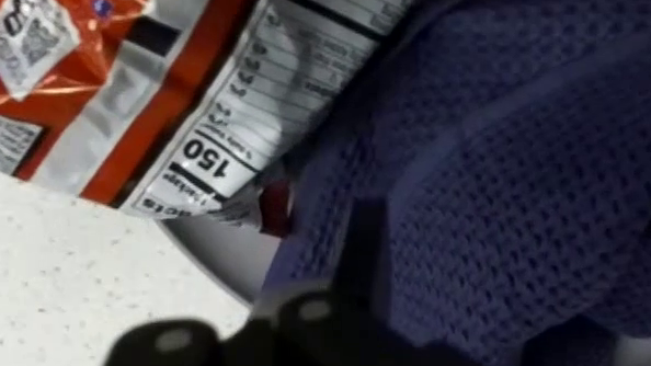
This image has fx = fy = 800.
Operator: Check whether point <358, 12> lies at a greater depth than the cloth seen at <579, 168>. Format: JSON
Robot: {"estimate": true}
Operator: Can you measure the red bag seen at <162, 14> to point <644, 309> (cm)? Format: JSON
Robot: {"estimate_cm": 14.4}
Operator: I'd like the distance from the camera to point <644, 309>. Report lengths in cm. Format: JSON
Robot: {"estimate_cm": 20.9}
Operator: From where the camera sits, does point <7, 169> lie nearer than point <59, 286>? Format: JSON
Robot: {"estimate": true}
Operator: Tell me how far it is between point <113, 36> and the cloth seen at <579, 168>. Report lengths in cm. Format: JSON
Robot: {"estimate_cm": 10.9}
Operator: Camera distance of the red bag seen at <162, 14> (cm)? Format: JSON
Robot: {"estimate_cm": 18.7}
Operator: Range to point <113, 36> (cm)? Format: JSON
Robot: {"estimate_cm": 19.0}
